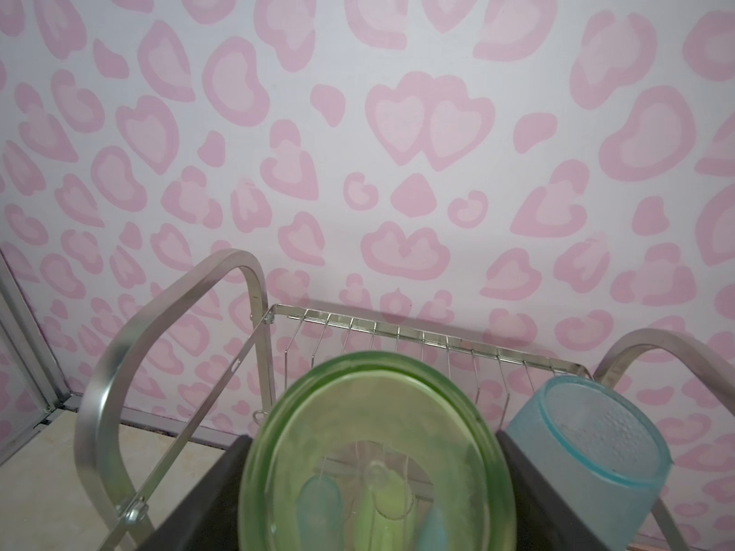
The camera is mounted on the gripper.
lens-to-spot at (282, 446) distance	7.7 cm.
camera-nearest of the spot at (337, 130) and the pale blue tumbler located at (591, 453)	The pale blue tumbler located at (591, 453).
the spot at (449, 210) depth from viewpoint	33.0 cm.
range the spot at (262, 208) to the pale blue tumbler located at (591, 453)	35.3 cm.
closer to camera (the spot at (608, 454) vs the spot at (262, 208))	The spot at (608, 454).
